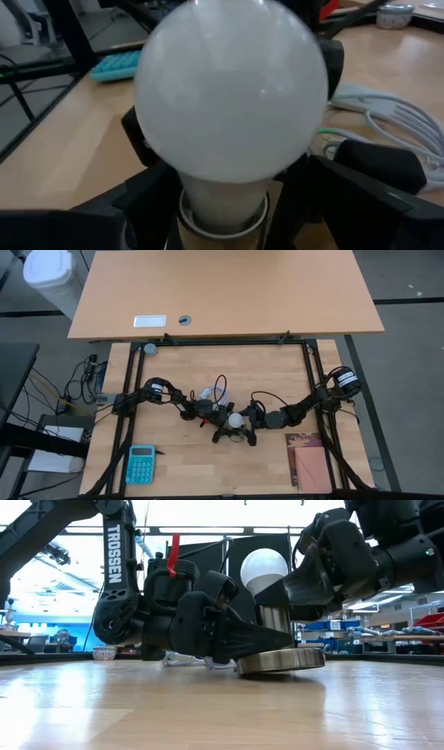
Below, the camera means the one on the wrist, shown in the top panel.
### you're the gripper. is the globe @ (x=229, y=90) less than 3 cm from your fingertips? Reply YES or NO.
NO

